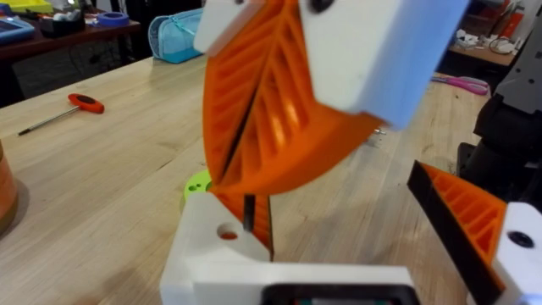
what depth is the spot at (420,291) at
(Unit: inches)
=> 12.2
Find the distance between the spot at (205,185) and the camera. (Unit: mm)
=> 378
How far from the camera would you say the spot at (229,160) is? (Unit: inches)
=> 5.3
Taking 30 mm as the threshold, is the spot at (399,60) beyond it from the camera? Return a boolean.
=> true
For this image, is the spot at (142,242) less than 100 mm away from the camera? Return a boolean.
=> false
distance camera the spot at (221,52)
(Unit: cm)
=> 14.5
